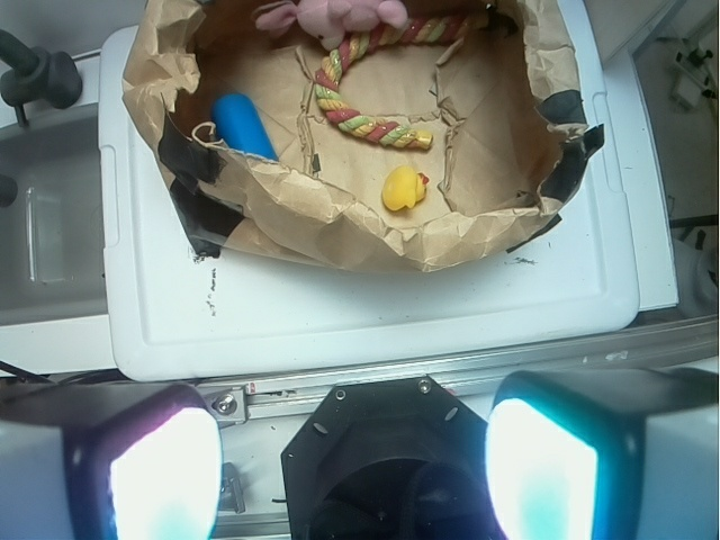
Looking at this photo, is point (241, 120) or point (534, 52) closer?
point (534, 52)

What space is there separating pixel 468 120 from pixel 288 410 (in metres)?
0.267

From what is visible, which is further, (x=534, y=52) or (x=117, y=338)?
(x=117, y=338)

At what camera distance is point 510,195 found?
0.282 m

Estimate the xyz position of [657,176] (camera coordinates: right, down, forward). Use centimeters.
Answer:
(26.5, -8.4, 29.0)

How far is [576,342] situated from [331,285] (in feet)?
0.651

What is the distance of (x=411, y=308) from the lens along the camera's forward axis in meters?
0.287

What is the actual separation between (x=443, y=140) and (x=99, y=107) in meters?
0.289

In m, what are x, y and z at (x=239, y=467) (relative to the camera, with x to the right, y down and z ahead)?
(-0.080, 0.149, 0.282)

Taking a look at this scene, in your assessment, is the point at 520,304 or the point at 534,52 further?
the point at 520,304

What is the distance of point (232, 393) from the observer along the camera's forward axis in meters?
0.283

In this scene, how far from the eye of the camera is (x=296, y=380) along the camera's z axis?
0.285 m

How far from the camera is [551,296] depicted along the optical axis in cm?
28.6

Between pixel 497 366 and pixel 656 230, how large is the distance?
0.176 metres

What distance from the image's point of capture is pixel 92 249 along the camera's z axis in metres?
0.305

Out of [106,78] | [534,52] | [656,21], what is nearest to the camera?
[534,52]

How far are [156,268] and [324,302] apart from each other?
13.6cm

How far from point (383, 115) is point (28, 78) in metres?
0.298

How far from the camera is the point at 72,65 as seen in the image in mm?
303

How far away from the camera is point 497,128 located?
0.287m

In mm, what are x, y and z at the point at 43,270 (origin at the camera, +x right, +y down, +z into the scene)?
(-261, -4, 306)

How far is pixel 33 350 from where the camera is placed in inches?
11.64

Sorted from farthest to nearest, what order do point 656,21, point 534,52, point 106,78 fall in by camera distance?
point 106,78, point 656,21, point 534,52
